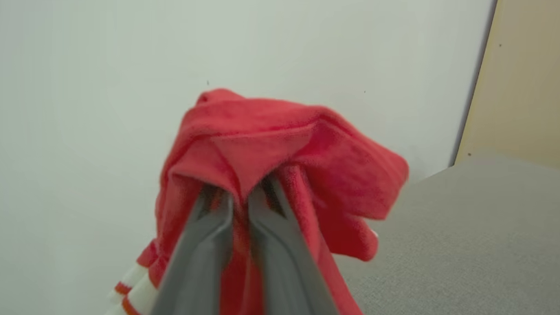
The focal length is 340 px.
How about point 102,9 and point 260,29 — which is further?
point 260,29

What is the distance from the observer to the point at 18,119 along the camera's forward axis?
43.0cm

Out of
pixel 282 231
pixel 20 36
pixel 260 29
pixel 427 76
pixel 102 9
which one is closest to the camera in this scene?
pixel 282 231

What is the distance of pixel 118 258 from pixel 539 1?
1.55 m

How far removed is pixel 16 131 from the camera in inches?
17.01

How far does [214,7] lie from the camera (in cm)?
60.5

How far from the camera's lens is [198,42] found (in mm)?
603

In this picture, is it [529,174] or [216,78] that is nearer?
[216,78]

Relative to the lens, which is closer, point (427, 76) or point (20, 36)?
point (20, 36)

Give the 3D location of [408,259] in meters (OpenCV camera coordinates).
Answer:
(0.217, 0.175, 0.614)

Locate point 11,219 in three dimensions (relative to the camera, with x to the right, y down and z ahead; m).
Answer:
(-0.408, 0.096, 0.457)

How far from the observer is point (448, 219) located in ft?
2.48

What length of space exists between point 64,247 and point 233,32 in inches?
19.89

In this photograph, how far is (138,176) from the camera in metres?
0.59

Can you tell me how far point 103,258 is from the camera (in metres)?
0.59

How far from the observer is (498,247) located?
66.1 cm

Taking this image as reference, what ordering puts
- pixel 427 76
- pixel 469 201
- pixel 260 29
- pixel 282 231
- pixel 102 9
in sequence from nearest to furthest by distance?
pixel 282 231 → pixel 102 9 → pixel 260 29 → pixel 469 201 → pixel 427 76

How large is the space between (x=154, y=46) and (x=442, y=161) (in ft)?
4.77

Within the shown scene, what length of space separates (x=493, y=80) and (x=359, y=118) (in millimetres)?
724

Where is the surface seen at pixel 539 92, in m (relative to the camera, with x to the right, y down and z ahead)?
(0.934, -0.236, 1.307)

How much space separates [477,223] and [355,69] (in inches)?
19.09

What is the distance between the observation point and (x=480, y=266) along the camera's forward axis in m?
0.61

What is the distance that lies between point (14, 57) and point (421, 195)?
2.858 ft
